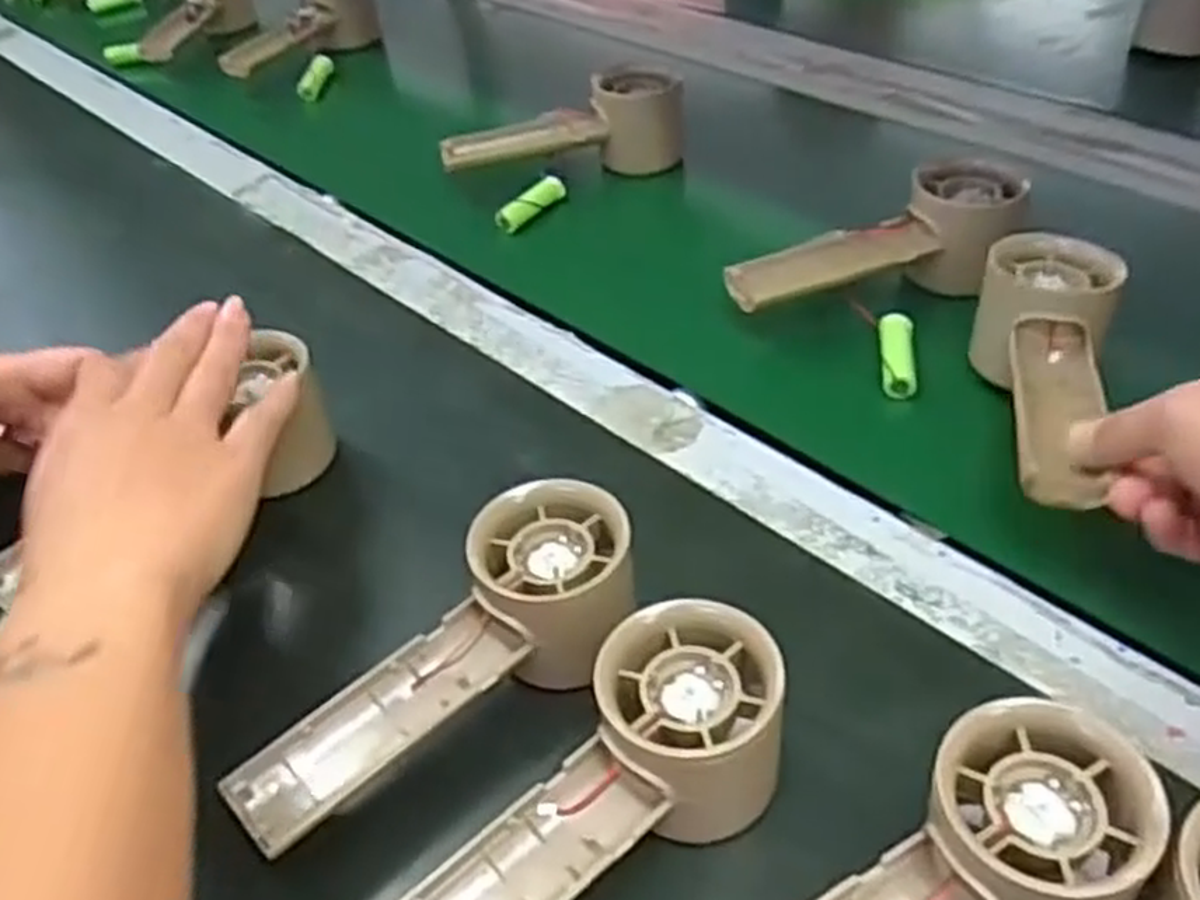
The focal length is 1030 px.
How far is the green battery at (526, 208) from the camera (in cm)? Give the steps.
Opposite edges: (498, 227), (562, 181)
True size ≈ 4.9 cm
Apparent size = sqrt((562 - 498)^2 + (227 - 181)^2) = 79 px
Distance = focal length * true size / apparent size = 1030 * 4.9 / 79 = 63.9 cm
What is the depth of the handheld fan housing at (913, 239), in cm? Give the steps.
Opposite edges: (726, 288), (1029, 181)
True size ≈ 16.6 cm
Apparent size = sqrt((1029 - 726)^2 + (288 - 181)^2) = 321 px
Distance = focal length * true size / apparent size = 1030 * 16.6 / 321 = 53.3 cm
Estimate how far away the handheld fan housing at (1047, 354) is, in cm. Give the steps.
Opposite edges: (1057, 233), (1034, 503)
True size ≈ 11.4 cm
Apparent size = sqrt((1057 - 1034)^2 + (503 - 233)^2) = 271 px
Distance = focal length * true size / apparent size = 1030 * 11.4 / 271 = 43.3 cm
